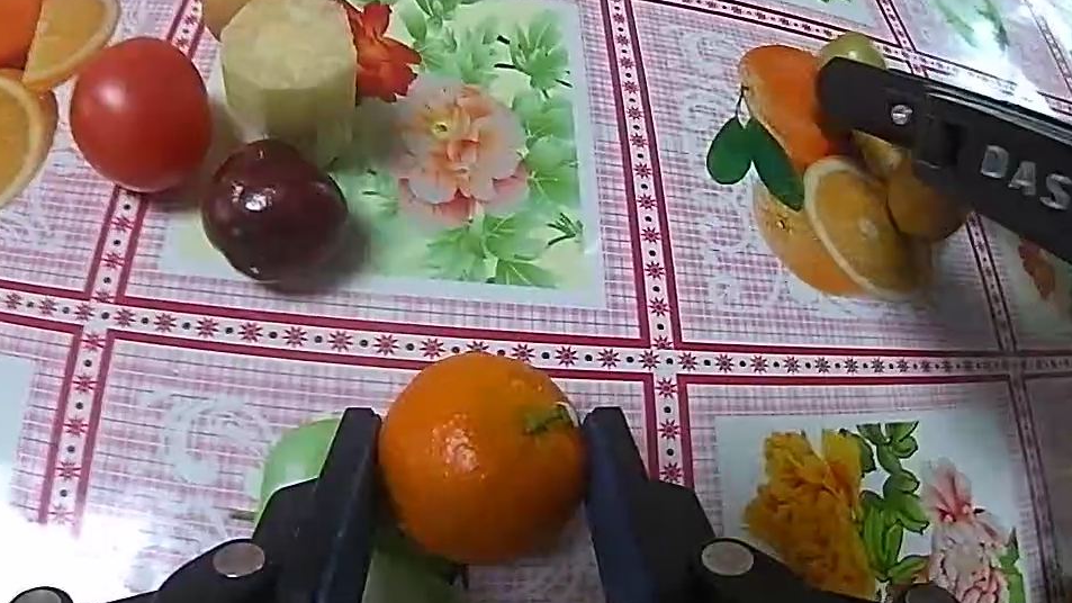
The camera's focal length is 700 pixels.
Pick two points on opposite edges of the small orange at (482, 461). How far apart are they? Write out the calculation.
True size ~ 3.5 cm
Edge pixels: (453, 355), (510, 558)
Size in pixels = sqrt((510 - 453)**2 + (558 - 355)**2) = 211 px
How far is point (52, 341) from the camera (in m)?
0.13
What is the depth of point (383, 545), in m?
0.12
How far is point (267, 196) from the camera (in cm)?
13.0
